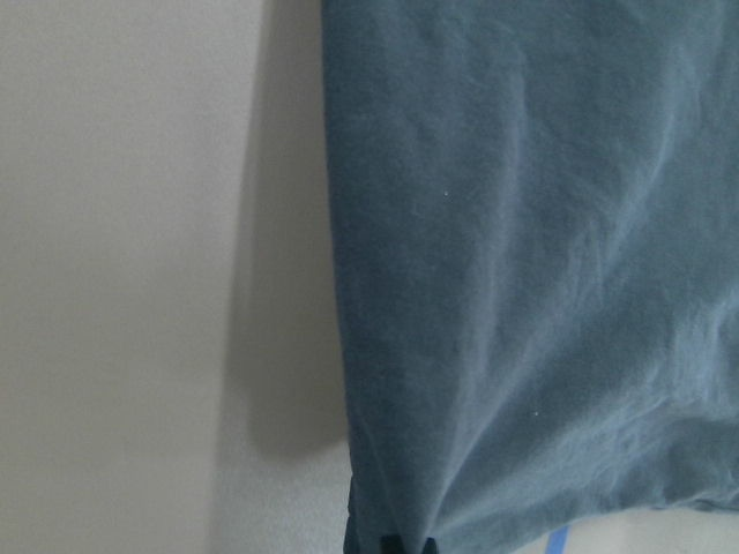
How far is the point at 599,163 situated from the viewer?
0.205 metres

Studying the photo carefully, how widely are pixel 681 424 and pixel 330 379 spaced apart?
0.193 m

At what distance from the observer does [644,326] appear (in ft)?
0.756

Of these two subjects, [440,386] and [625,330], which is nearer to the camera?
[440,386]

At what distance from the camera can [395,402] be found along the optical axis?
0.151m

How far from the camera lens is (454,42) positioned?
172 millimetres

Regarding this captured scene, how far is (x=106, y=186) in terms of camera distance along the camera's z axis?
0.161 metres

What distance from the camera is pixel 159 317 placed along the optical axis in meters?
0.170

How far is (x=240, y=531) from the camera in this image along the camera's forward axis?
0.606ft

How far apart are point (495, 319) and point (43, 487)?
15.2 cm

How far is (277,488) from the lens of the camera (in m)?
0.189

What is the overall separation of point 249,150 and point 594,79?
0.132 meters

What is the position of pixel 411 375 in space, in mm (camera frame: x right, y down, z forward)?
(12, 27, 153)

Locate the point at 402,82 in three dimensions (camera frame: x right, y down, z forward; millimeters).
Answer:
(10, -60, 162)

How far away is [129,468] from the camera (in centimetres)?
17.0

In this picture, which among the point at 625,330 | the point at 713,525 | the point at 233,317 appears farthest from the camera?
the point at 713,525

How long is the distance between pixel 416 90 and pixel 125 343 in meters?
0.119

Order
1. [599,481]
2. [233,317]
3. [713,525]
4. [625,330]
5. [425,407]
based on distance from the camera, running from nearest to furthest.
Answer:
1. [425,407]
2. [233,317]
3. [625,330]
4. [599,481]
5. [713,525]

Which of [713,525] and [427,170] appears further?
[713,525]

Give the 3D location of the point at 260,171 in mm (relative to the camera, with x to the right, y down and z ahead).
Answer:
(-36, -36, 178)

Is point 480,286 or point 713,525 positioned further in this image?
point 713,525

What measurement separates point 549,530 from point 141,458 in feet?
0.588
